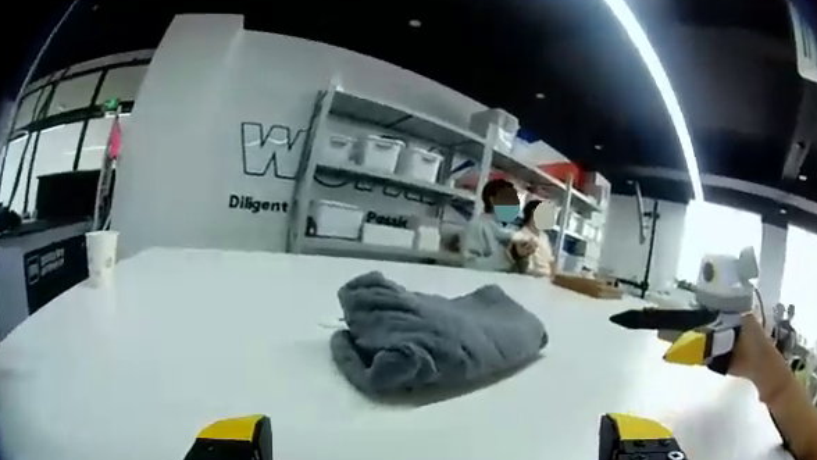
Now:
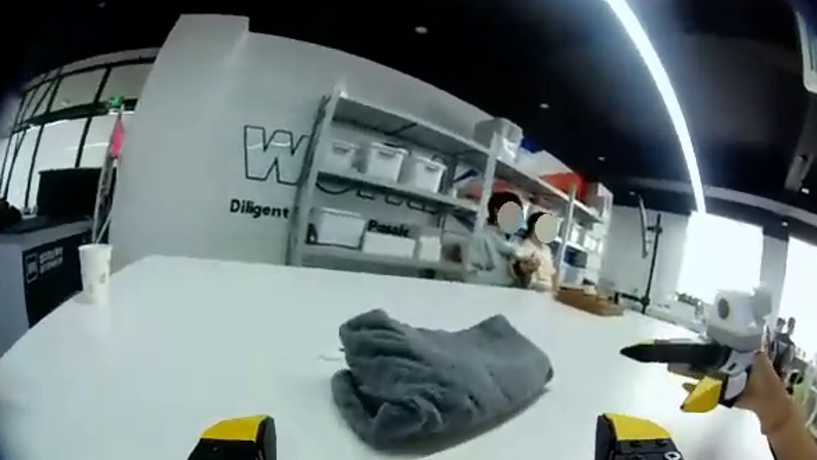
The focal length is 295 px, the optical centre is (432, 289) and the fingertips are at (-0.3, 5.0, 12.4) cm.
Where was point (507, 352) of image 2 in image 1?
[502, 315]
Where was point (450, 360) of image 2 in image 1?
[445, 315]
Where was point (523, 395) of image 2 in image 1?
[517, 355]
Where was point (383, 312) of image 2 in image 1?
[380, 274]
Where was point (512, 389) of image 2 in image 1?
[506, 347]
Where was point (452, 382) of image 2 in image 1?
[445, 332]
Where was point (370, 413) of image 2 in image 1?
[366, 363]
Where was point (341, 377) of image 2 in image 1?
[339, 335]
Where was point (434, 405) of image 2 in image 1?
[427, 352]
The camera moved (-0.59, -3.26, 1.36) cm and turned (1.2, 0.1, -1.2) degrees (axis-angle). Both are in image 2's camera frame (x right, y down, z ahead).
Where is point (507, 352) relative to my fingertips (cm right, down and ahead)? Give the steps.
Match in image 1: (502, 315)
Lens distortion: small
With the camera's turn undone = (502, 315) rotated by (-1.2, -0.1, 1.2) degrees = (501, 323)
Parallax in y = 323 - 352 = -29 px
Pixels from centre = 323 - 289 = 34 px
Depth = (focal length * move down - pixels from centre * move ahead) / parallax = (295 * (-3.26) - 34 * 1.36) / (-29) = (-961.7 - 46.24) / (-29) = -1007.94 / (-29) = 34.8 cm
Right of the camera ~ 9.2 cm
Down from the camera ~ 7.7 cm
Offset = (right, down, depth) - fingertips = (9.2, 7.7, 34.8) - (-0.3, 5.0, 12.4) = (9.5, 2.7, 22.4) cm
Between the fingers? no
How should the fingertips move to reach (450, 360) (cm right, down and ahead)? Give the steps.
Match in image 1: (445, 315)
Lens distortion: small
With the camera's turn undone = (445, 315) rotated by (-1.2, -0.1, 1.2) degrees = (444, 321)
Parallax in y = 321 - 360 = -39 px
Pixels from centre = 321 - 289 = 32 px
Depth = (focal length * move down - pixels from centre * move ahead) / parallax = (295 * (-3.26) - 32 * 1.36) / (-39) = (-961.7 - 43.52) / (-39) = -1005.22 / (-39) = 25.8 cm
Right of the camera ~ 1.6 cm
Down from the camera ~ 6.4 cm
Offset = (right, down, depth) - fingertips = (1.6, 6.4, 25.8) - (-0.3, 5.0, 12.4) = (1.9, 1.4, 13.4) cm
Between the fingers? no
